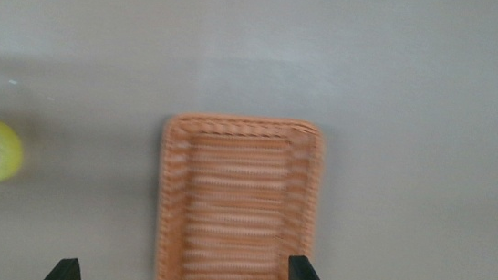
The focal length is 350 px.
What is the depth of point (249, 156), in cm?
60.2
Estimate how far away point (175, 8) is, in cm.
58.3
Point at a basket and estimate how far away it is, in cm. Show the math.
Location: (239, 176)
Edge pixels: (158, 214), (314, 224)
Apparent span = √((314 − 158)² + (224 − 214)²) = 156 px
Real span ≈ 24.6 cm
Depth = focal length × real span / apparent span = 350 × 24.6 / 156 = 55.2 cm
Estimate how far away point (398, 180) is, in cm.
60.5
